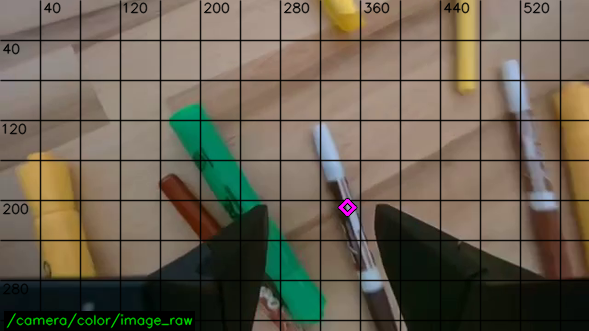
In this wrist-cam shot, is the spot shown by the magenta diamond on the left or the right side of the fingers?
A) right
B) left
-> A)
